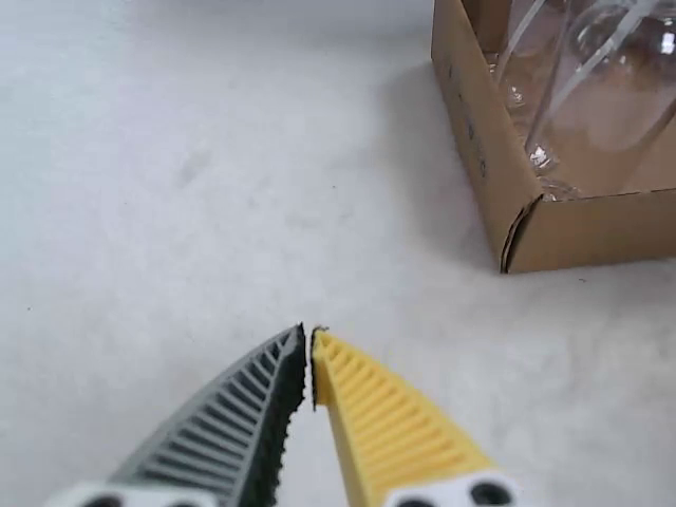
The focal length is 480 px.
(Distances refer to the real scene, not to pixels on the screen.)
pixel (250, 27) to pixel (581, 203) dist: 252 mm
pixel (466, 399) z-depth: 177 mm
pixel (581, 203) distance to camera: 167 mm
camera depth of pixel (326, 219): 228 mm
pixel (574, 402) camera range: 172 mm
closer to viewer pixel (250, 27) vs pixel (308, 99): Pixel (308, 99)
